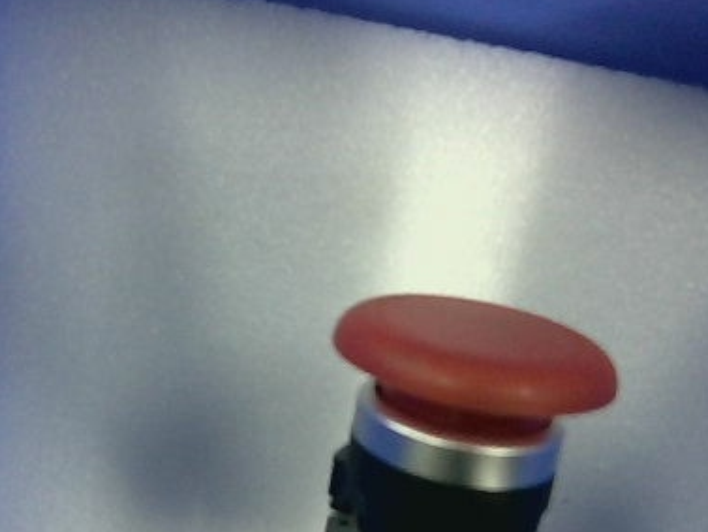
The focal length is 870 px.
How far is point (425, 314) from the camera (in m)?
0.13
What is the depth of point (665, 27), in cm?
14.1
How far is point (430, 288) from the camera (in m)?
0.17
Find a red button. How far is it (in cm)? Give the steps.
Position in the image: (466, 369)
Endpoints: (338, 348), (614, 394)
Apparent size = √((614 − 338)² + (394 − 348)²) = 280 px
Actual size ≈ 4.0 cm
Distance from the camera = focal length × actual size / apparent size = 870 × 4.0 / 280 = 12.4 cm
